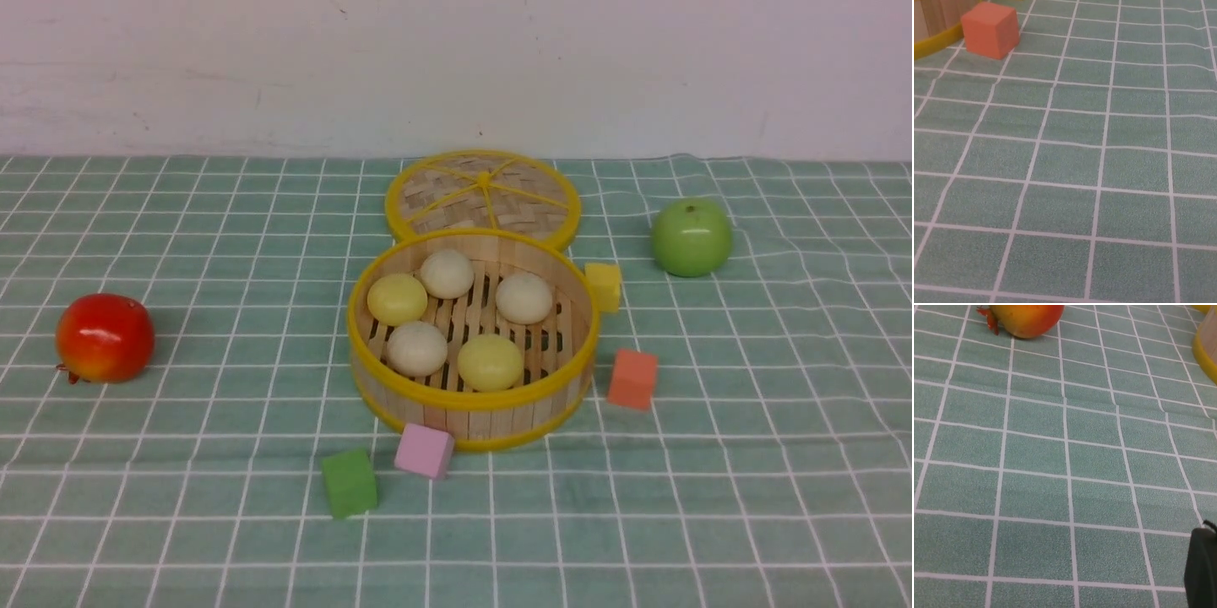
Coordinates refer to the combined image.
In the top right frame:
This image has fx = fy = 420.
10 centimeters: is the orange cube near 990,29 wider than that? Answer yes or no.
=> No
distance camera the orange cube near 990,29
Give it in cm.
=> Depth: 37.0 centimeters.
